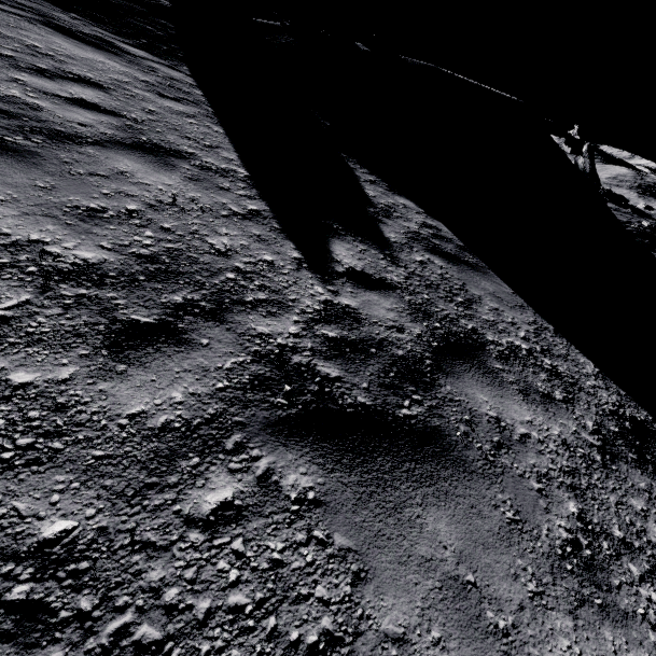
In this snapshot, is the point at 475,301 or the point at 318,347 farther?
the point at 475,301

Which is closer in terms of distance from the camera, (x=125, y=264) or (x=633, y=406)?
(x=125, y=264)

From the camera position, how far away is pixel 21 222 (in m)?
2.32

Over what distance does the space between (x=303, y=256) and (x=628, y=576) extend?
11.1 ft

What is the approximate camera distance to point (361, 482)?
188 cm

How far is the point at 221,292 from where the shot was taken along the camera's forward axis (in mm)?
2605

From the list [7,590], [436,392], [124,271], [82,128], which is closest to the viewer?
[7,590]

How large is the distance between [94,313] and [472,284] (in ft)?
14.9

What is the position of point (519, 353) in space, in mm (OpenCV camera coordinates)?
(2148, 292, 3904)

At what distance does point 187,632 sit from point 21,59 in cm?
682

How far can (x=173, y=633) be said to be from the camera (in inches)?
45.4

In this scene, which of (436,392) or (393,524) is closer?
(393,524)

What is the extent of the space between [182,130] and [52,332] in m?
4.31

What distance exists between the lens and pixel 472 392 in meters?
2.96

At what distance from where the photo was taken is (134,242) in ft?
8.67

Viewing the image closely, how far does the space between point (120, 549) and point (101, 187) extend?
3003 millimetres

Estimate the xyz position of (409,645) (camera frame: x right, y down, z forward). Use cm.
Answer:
(33, 130, 140)

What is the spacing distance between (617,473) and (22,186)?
5330 mm

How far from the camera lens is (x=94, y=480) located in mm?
1381

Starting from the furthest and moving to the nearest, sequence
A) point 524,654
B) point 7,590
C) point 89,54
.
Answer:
point 89,54 > point 524,654 > point 7,590

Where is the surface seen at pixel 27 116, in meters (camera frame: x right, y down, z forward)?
(-3.07, -2.15, 3.48)

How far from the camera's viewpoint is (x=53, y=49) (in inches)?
215

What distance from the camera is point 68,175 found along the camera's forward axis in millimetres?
2990
